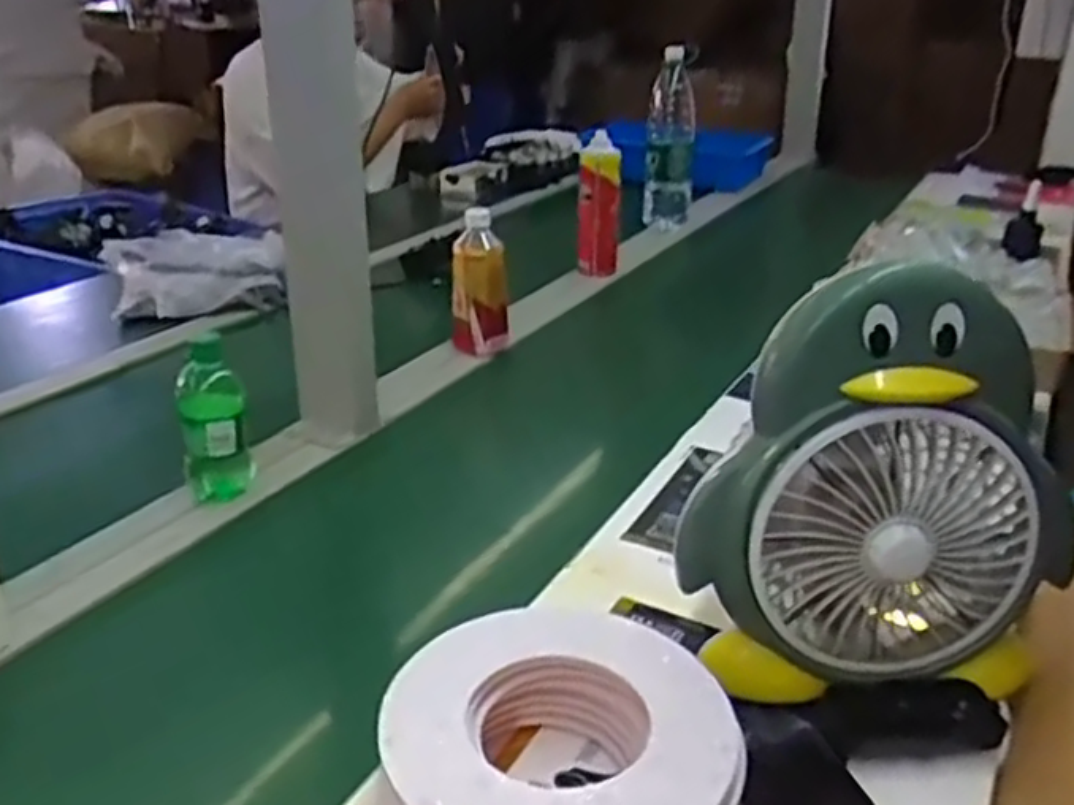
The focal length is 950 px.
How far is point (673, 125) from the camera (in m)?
1.766
